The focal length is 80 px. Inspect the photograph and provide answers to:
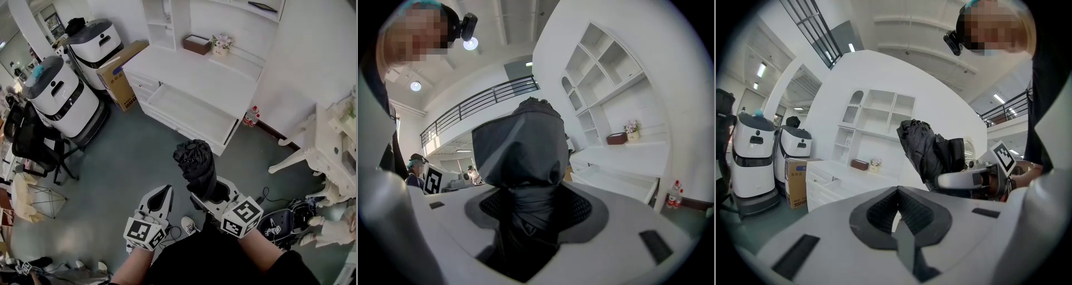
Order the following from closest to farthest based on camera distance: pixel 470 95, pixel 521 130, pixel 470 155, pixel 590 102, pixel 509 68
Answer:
1. pixel 521 130
2. pixel 590 102
3. pixel 470 95
4. pixel 509 68
5. pixel 470 155

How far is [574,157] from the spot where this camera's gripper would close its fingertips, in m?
1.039

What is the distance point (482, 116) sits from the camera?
237.2cm

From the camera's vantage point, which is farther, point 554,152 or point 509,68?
point 509,68

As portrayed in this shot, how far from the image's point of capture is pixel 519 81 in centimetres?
278.5

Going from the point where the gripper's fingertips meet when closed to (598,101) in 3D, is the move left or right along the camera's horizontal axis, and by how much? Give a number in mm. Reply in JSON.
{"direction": "right", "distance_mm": 650}

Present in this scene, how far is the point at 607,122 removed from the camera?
2.940ft

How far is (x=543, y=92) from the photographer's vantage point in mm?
2619

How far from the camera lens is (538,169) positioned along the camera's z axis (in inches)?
3.08

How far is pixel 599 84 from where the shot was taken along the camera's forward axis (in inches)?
30.75

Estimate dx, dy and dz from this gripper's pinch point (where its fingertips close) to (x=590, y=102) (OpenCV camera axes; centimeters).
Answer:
(68.6, -53.8, 79.2)

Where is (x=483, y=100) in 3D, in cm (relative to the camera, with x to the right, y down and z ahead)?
(-196.7, -147.4, 260.8)

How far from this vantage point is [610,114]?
2.736ft

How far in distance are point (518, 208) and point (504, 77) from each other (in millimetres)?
4118

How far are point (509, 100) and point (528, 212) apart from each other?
2.967 metres

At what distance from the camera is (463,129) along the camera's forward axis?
224.9cm

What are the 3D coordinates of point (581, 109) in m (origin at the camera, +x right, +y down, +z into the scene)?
(0.593, -0.411, 0.993)

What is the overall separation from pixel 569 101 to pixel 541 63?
5.453 ft

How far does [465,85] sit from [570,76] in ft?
13.569

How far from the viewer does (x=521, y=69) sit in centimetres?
347.4

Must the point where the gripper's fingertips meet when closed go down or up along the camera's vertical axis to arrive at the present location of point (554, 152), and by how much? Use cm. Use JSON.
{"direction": "up", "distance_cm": 4.0}

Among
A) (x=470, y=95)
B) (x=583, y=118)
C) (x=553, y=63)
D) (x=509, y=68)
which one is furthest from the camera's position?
(x=509, y=68)

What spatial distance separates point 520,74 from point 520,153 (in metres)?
4.690

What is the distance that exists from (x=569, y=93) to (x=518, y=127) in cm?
131.7

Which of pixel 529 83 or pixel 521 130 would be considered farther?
pixel 529 83

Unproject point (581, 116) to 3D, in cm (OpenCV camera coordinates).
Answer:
(67.9, -35.4, 115.7)
